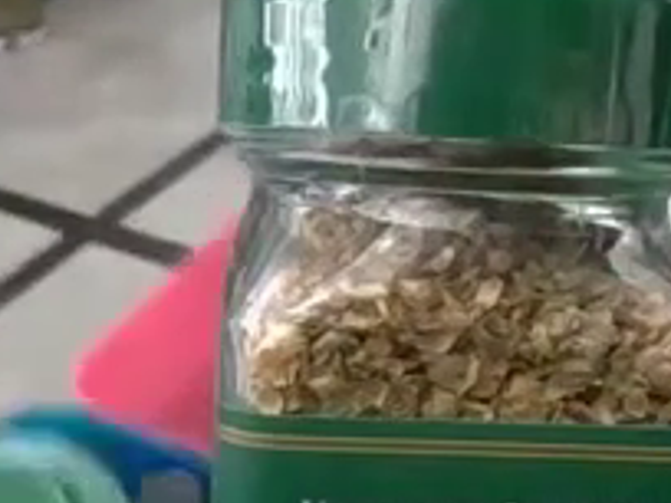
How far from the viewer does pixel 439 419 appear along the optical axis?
0.256 feet

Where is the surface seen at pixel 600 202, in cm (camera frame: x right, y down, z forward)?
(2.0, -0.4, 8.2)

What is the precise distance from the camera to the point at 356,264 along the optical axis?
0.081 metres

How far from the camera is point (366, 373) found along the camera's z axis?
7.8cm

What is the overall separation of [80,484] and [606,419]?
8.1cm

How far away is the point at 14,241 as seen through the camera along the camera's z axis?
7.908 ft

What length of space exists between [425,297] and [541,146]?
14 mm

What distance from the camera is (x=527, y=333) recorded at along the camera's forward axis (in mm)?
79

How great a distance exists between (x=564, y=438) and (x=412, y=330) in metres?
0.014

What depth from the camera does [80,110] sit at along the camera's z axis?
301.6cm

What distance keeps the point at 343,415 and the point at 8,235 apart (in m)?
2.470

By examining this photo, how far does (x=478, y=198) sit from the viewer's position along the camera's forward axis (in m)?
0.081

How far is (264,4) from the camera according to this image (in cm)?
8.5

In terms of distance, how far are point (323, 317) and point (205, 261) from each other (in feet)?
0.654

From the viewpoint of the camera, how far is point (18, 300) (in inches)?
86.16

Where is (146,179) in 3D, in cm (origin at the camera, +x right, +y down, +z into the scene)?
(-45.5, -17.0, 260.1)

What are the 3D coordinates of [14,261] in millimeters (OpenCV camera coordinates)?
(-694, 25, 2318)

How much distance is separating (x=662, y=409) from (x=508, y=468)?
0.041 ft
